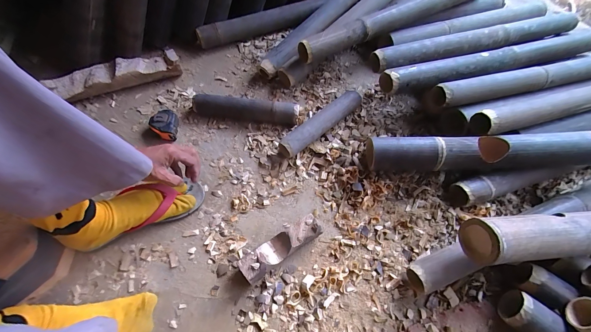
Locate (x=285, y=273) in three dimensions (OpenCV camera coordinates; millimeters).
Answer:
(-19, 198, 469)

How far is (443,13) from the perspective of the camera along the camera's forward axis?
0.690 metres

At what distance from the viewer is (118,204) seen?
436 millimetres

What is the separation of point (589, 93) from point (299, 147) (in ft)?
2.018

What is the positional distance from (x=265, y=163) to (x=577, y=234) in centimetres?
54.1

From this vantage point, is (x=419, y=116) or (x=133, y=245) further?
(x=419, y=116)

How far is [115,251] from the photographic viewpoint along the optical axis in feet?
1.533

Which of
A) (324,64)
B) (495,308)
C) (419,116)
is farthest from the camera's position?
(324,64)

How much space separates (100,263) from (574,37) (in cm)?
113.3

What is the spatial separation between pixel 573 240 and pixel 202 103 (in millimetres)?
723

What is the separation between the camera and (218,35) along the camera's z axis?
2.302 feet

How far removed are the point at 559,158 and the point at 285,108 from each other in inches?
21.29

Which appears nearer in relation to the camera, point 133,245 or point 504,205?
point 133,245

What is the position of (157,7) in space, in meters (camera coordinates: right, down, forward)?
(-0.359, -0.413, 0.663)

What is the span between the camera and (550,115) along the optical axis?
1.676 ft

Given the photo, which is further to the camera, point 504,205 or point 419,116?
point 419,116

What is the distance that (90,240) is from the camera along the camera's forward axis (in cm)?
42.3

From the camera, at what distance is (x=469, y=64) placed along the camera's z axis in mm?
560

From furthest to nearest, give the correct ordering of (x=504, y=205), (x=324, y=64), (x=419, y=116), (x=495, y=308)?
(x=324, y=64), (x=419, y=116), (x=504, y=205), (x=495, y=308)

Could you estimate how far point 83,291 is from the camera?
0.436 m

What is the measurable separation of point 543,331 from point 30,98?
27.50 inches

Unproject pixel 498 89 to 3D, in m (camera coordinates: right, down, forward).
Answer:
(0.437, -0.165, 0.549)

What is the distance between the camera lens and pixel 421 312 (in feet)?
1.474
